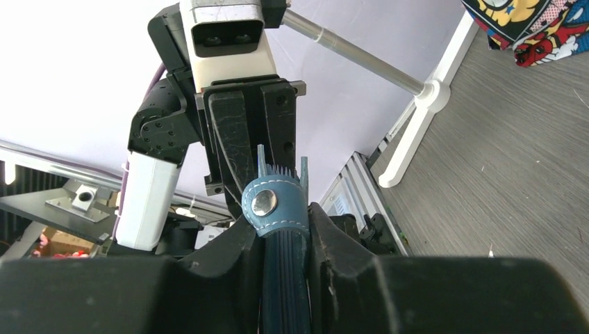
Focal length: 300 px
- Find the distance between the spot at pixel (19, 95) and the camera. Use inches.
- 23.5 inches
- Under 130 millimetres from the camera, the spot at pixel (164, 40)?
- No
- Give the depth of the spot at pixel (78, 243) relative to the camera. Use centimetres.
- 363.3 centimetres
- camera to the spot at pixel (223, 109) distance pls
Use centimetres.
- 19.1 centimetres
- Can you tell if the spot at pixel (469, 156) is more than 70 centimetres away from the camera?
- No
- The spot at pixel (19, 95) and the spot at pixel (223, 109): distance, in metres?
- 0.655 metres
